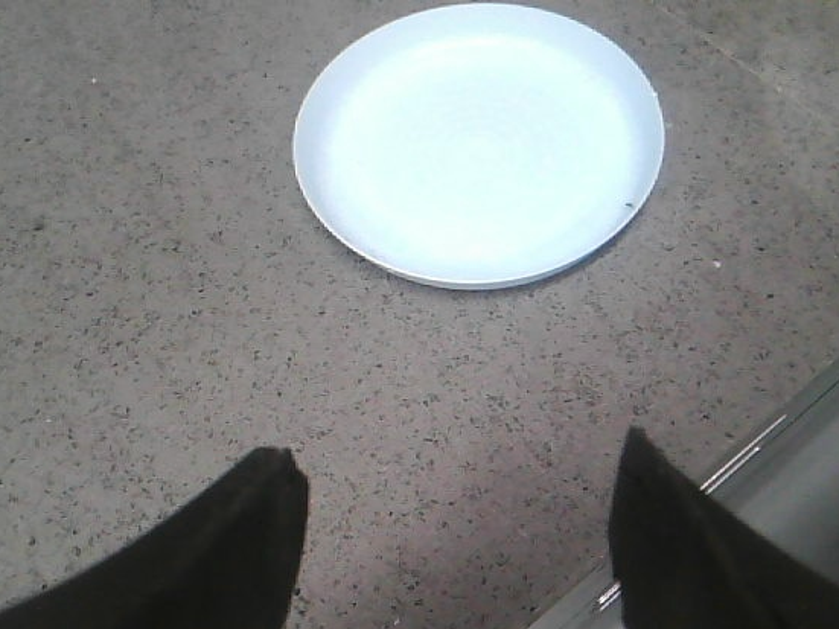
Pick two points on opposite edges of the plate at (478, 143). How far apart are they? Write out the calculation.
Physical size ≈ 18.2 cm
Opposite edges: (293, 146), (663, 146)
Apparent size = 663 − 293 = 370 px
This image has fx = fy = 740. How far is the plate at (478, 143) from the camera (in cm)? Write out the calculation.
Depth = focal length × physical size / apparent size = 740 × 18.2 / 370 = 36.4 cm
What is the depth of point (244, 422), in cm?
32.2
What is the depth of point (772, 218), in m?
0.359
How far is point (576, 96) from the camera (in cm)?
40.0
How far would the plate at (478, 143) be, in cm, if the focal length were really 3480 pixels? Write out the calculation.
Depth = focal length × physical size / apparent size = 3480 × 18.2 / 370 = 171.2 cm
